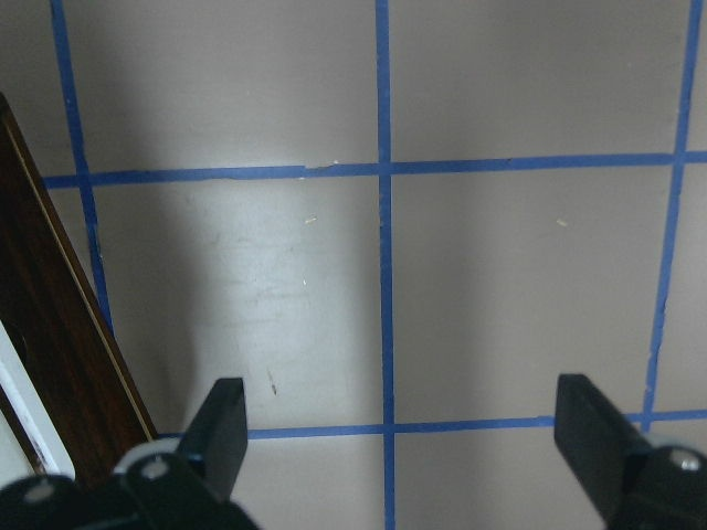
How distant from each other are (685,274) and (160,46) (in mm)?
459

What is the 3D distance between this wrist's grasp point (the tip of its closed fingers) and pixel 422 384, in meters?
0.32

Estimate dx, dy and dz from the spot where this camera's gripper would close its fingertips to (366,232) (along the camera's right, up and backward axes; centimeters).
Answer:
(-0.8, 6.4, -26.4)

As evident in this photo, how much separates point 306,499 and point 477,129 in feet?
1.22

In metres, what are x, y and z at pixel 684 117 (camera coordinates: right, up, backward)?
(0.250, 0.113, -0.401)

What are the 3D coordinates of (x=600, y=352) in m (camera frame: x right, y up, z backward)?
(0.211, -0.080, -0.459)

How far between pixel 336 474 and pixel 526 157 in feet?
1.09

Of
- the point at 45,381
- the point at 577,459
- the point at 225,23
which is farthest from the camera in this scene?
the point at 225,23

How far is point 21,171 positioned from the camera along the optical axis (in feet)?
1.26

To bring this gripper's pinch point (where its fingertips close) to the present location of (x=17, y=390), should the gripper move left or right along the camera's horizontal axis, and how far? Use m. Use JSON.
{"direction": "left", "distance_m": 0.195}

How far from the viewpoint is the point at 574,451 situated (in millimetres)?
132

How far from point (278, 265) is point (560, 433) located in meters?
0.32

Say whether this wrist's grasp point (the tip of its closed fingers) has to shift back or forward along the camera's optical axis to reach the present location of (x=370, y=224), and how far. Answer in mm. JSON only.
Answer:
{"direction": "forward", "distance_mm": 263}

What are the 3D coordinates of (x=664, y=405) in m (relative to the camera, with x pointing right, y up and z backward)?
(0.279, -0.132, -0.476)

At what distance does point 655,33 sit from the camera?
0.38m

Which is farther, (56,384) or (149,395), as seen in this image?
(149,395)

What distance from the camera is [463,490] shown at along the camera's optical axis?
0.50 meters

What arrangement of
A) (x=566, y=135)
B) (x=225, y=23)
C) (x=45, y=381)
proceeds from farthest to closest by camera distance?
(x=566, y=135), (x=225, y=23), (x=45, y=381)

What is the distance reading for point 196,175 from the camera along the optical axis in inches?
16.05

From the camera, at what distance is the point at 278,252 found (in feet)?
1.40

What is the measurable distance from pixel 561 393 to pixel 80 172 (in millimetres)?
397

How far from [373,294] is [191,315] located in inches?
6.14

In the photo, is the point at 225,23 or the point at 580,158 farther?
the point at 580,158

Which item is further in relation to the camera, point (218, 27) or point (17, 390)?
point (218, 27)

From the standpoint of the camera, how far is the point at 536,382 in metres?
0.47

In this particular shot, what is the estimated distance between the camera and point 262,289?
435mm

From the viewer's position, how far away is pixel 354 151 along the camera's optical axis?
0.41 meters
